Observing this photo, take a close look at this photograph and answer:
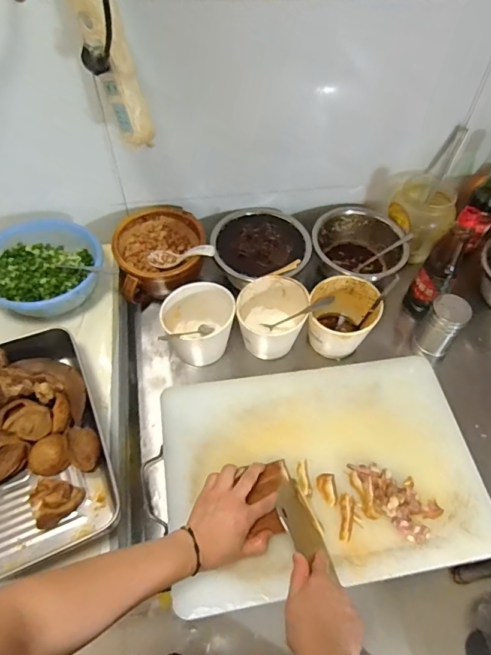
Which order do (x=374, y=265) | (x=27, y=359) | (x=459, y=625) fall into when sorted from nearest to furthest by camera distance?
(x=27, y=359), (x=374, y=265), (x=459, y=625)

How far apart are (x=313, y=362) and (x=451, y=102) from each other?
48.6 cm

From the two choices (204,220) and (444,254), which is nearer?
(444,254)

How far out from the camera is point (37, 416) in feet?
1.968

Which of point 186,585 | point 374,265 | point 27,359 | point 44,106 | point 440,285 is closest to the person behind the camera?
point 186,585

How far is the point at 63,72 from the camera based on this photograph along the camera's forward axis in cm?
65.1

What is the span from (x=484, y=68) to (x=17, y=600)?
891 mm

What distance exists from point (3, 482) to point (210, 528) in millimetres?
262

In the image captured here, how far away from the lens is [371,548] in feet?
1.834

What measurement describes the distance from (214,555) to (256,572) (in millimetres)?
72

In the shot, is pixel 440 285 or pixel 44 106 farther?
pixel 440 285

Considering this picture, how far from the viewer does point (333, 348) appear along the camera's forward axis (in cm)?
77.1

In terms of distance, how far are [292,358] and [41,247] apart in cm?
45.4

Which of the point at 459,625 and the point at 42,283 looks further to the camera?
the point at 459,625

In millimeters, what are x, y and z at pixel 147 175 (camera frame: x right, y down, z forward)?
(-166, -258, 805)

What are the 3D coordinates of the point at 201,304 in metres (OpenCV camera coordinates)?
(-0.072, -0.038, 0.773)

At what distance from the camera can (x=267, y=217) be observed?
0.826 metres

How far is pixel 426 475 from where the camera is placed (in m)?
0.614

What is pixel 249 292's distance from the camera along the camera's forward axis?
2.446 ft

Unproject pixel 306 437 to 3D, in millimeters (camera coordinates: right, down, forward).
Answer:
(91, 163, 655)

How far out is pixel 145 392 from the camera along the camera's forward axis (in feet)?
2.329

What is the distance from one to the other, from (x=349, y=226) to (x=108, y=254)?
0.442 meters

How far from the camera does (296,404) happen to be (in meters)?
0.689
